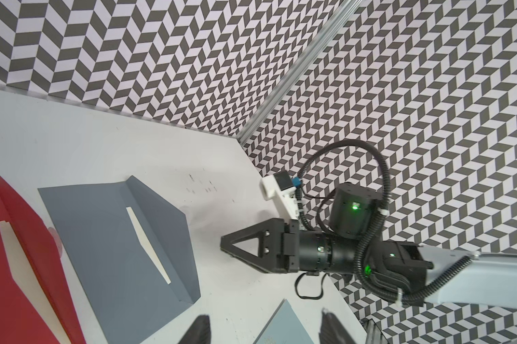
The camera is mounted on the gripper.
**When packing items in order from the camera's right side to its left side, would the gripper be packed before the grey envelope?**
yes

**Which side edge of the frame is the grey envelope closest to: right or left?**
left

